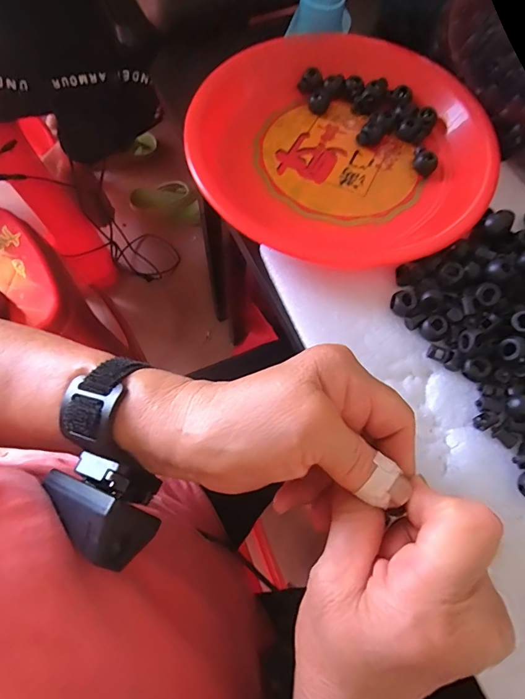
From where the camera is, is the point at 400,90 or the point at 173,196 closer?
the point at 400,90

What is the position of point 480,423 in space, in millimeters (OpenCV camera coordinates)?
(137, 47, 264)

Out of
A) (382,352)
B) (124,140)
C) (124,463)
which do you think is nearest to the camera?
(124,463)

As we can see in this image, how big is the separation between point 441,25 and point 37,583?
19.28 inches

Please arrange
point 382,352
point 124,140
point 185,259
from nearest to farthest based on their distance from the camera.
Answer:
point 382,352
point 124,140
point 185,259

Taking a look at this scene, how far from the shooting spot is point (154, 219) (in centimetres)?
115.5

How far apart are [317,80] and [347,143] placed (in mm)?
68

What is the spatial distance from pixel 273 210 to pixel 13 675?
288 millimetres

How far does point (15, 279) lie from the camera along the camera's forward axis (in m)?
0.65

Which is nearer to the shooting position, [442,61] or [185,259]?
[442,61]

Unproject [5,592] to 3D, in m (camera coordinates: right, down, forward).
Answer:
(-0.105, 0.099, 0.171)

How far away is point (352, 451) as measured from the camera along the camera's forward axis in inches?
7.24

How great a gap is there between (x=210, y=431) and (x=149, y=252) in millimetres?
1035

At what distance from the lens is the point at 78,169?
78.1cm

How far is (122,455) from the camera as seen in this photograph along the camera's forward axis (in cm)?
21.2

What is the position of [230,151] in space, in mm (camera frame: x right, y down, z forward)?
(-25, -155, 329)

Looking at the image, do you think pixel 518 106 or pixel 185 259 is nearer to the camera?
pixel 518 106

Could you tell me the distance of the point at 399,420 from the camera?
7.87 inches

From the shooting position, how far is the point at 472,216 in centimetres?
29.3

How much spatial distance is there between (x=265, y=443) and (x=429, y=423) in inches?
5.75

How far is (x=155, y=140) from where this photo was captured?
1207mm

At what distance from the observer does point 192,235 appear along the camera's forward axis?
114.1cm

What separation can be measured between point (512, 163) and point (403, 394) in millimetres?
220
